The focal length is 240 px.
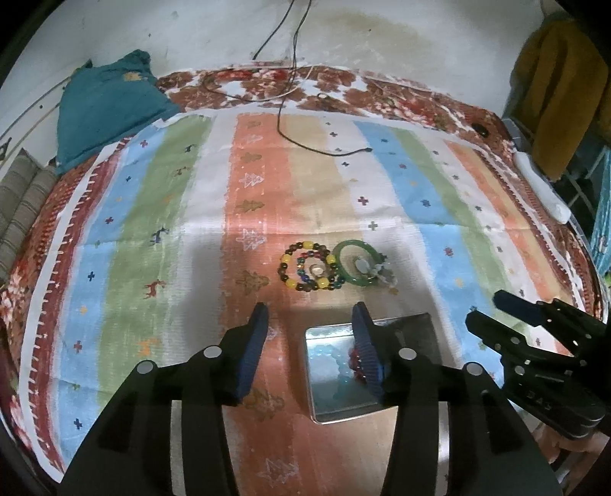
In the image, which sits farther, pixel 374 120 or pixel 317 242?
pixel 374 120

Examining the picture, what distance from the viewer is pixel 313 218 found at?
36.4 centimetres

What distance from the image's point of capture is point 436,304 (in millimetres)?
307

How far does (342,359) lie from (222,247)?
214 millimetres

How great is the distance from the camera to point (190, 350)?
0.23 meters

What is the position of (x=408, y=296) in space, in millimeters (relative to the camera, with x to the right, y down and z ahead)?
(141, 64, 312)

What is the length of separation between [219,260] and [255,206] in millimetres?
108

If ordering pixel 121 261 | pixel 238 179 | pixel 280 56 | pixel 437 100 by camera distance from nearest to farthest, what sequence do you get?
pixel 121 261 < pixel 238 179 < pixel 280 56 < pixel 437 100

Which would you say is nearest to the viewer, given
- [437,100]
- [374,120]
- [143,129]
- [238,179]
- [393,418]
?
[393,418]

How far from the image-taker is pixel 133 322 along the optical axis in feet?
0.75

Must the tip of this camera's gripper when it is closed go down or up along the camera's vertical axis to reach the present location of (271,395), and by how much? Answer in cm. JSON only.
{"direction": "down", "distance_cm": 11.8}

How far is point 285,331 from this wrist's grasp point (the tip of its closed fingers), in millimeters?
144

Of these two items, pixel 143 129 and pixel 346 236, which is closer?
pixel 346 236

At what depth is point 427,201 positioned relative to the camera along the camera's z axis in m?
0.43

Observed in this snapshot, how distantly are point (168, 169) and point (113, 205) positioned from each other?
0.13m

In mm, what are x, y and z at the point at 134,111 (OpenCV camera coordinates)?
(-494, -397, 434)

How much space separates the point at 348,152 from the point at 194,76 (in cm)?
68.5

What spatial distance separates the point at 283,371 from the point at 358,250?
201 millimetres

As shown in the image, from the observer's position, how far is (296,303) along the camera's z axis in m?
0.28

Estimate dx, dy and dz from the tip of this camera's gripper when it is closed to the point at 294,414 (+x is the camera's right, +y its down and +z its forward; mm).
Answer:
(-16, 139, 76)

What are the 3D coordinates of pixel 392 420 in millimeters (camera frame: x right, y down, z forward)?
(98, 198, 211)

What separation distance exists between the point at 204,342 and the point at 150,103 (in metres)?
0.68

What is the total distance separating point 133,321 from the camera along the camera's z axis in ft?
0.75

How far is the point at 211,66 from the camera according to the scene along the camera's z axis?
645mm

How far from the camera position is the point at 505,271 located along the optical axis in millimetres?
370

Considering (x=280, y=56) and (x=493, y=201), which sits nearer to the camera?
(x=493, y=201)

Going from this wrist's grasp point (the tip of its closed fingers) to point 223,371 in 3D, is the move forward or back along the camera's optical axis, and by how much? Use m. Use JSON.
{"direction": "back", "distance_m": 0.057}
